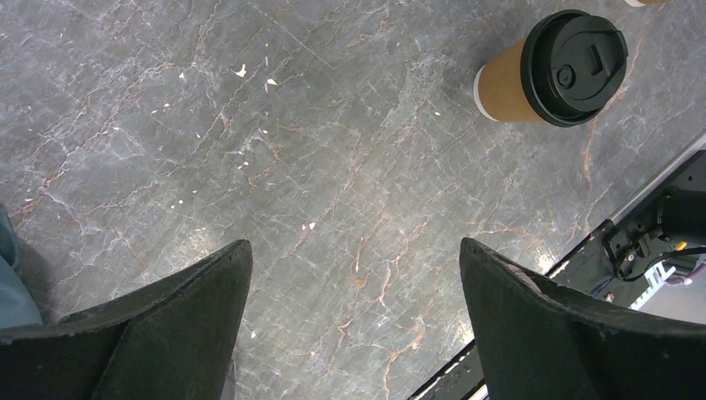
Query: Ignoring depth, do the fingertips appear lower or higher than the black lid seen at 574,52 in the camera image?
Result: lower
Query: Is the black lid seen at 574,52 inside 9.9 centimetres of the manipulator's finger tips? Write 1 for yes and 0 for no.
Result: 0
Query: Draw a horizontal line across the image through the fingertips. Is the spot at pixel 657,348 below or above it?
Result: below
